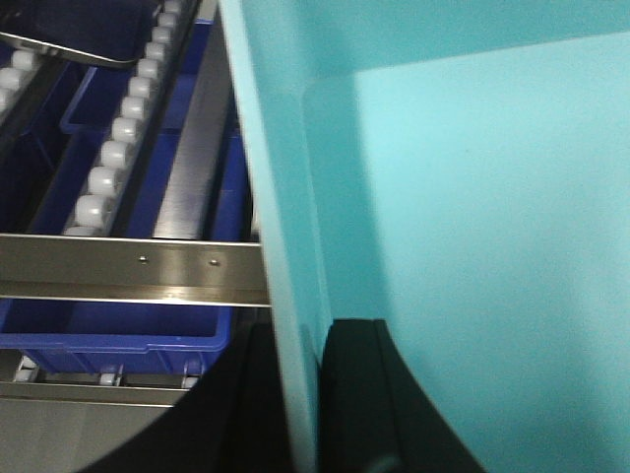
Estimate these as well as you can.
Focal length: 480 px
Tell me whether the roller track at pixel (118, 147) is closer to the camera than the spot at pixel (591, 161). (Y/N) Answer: N
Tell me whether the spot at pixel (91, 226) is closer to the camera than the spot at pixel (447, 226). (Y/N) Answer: N
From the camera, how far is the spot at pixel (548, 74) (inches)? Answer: 7.5
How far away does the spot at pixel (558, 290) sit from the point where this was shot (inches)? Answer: 6.8
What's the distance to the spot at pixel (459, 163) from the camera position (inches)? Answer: 7.3
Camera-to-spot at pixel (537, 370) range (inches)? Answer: 6.6
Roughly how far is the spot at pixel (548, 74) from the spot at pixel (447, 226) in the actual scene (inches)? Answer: 2.9
